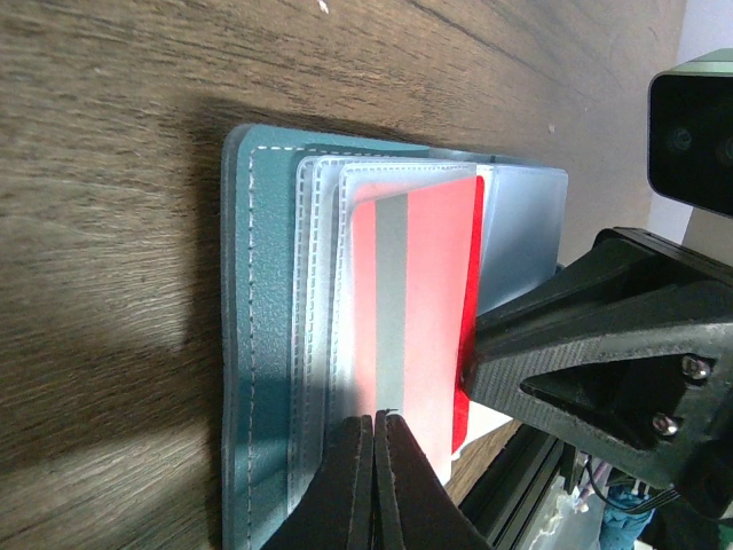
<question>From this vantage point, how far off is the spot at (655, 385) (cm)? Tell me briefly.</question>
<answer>Close to 13.7 cm.</answer>
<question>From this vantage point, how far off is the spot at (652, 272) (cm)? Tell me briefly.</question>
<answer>Close to 14.9 cm.</answer>
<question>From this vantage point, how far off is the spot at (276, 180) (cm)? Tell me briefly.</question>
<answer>Close to 7.2 cm.</answer>
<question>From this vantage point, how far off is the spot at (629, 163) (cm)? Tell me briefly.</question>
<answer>Close to 39.6 cm.</answer>
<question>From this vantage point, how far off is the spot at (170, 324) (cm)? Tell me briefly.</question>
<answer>Close to 7.0 cm.</answer>
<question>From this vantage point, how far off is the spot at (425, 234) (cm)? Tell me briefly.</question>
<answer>Close to 10.2 cm.</answer>
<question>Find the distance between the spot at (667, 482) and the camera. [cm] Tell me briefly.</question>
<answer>Approximately 14.1 cm.</answer>
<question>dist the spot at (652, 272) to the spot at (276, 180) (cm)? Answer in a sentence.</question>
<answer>They're about 13.5 cm apart.</answer>
